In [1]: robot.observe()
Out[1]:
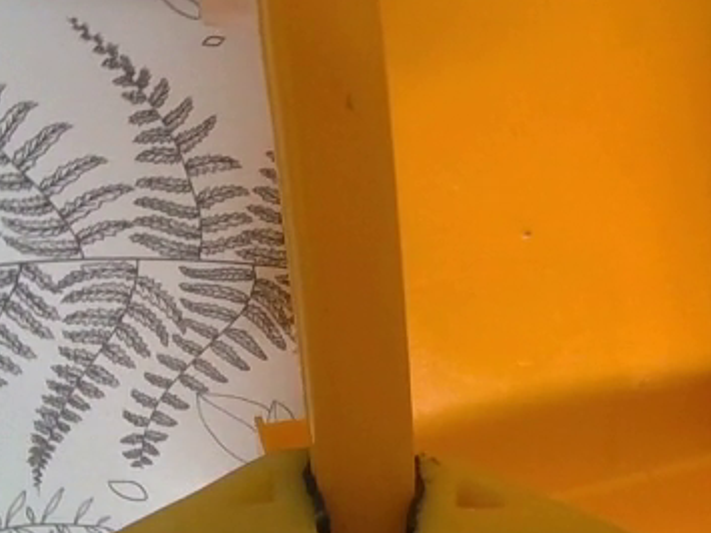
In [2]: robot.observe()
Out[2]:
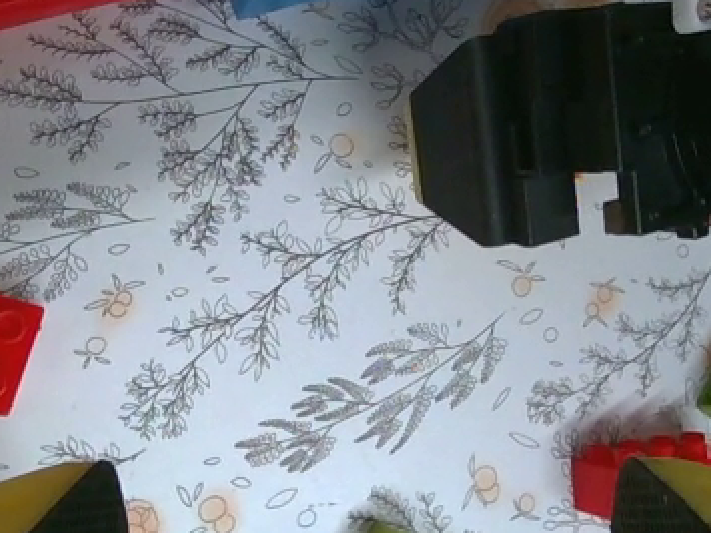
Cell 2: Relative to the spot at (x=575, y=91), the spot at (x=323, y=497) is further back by 6.3 cm.
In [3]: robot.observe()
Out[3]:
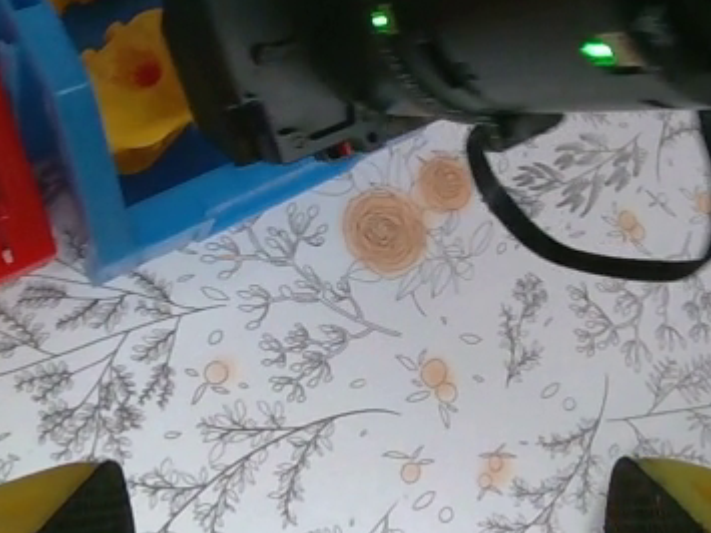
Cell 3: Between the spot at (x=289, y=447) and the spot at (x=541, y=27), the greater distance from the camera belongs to the spot at (x=289, y=447).
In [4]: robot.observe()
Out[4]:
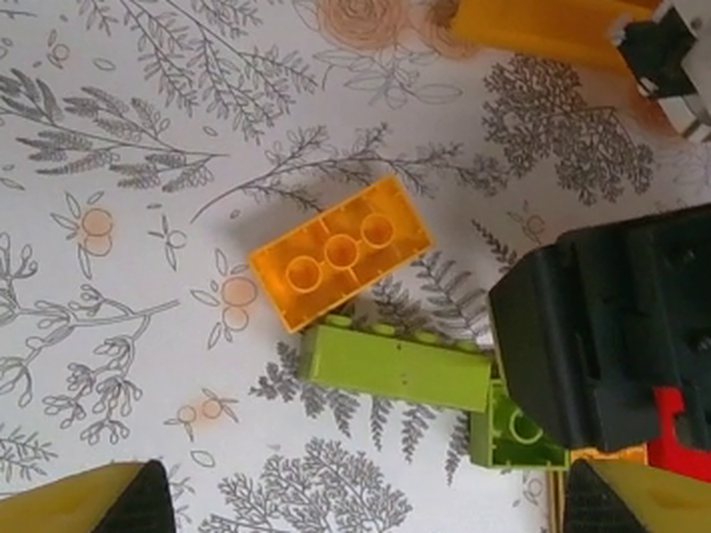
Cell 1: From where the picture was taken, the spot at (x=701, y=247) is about 17.6 cm away.
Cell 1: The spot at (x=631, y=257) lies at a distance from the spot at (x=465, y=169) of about 4.5 cm.
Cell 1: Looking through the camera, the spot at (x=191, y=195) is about 16.8 cm away.
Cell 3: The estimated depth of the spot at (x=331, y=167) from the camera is 30.6 cm.
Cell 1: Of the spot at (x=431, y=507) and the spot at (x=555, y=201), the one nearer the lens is the spot at (x=431, y=507).
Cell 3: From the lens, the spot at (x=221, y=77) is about 19.6 cm away.
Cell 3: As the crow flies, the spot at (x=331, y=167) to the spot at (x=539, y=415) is 14.8 cm.
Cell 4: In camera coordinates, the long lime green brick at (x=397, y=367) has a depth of 27.2 cm.
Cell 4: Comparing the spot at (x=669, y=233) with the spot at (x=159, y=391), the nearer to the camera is the spot at (x=669, y=233).
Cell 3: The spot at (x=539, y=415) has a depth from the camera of 35.4 cm.
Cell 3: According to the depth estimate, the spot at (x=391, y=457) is 32.4 cm from the camera.
